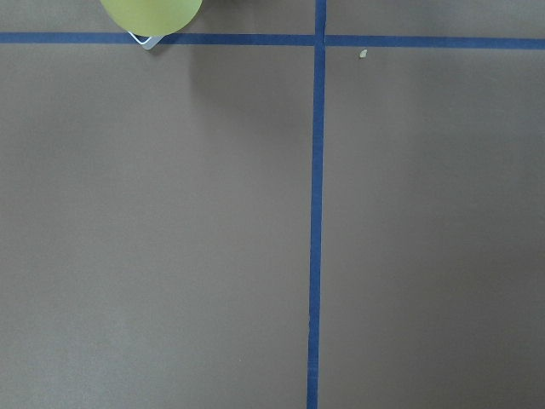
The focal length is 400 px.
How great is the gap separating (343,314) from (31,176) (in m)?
0.31

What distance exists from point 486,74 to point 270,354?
1.057 feet

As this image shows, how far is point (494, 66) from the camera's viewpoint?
0.36m

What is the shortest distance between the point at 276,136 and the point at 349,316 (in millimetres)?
178

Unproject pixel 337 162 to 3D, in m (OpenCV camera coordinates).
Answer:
(0.059, -0.041, 0.361)

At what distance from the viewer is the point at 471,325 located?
36.5 cm

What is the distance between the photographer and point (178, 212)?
0.36 m

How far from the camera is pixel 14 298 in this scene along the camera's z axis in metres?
0.37

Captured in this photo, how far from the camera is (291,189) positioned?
0.36 meters

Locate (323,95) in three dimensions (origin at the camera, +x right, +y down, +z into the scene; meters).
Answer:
(0.046, -0.101, 0.359)

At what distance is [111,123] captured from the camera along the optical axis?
1.189 ft

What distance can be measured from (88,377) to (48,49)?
30.5cm

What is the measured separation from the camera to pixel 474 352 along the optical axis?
1.198 feet

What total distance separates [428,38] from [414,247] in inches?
7.45

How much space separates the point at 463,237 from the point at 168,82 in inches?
11.98

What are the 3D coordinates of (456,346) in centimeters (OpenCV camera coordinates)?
(17.0, 12.9, 36.5)

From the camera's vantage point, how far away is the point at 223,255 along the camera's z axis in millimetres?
365

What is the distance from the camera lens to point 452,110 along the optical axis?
0.36 m
